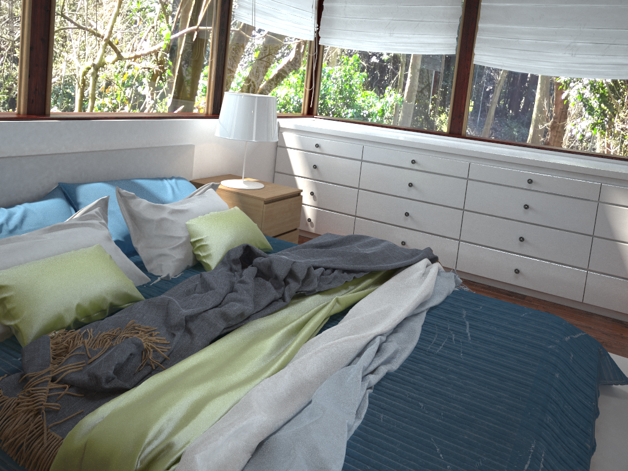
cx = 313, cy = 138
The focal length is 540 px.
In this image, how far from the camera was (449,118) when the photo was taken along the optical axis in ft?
14.2

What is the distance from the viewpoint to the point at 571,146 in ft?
12.8

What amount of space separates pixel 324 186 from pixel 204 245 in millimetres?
1740

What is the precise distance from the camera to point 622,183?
3.15m

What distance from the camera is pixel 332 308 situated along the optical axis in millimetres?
2059

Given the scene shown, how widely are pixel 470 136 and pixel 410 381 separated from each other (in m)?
2.82

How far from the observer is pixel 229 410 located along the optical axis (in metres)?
1.32

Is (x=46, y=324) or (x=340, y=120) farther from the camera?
(x=340, y=120)

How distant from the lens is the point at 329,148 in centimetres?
408

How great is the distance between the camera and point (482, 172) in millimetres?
3519

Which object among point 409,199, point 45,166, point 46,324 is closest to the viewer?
point 46,324

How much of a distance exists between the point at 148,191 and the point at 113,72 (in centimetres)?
71

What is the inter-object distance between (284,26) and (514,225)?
2.32m

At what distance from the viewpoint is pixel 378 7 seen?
452 cm

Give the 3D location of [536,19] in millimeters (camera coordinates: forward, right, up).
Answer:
(3913, 1630, 871)

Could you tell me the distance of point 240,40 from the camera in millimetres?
3959

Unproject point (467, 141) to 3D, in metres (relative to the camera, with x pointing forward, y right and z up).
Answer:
(4.14, 1.19, -0.02)

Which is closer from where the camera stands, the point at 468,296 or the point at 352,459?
the point at 352,459

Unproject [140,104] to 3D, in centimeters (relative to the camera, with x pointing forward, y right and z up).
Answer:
(321, -104, 20)

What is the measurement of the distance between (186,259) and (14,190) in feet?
2.73

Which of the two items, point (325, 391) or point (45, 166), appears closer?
point (325, 391)

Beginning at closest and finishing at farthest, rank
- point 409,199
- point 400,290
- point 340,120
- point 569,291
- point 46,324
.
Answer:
point 46,324, point 400,290, point 569,291, point 409,199, point 340,120

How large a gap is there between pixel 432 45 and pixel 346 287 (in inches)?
102
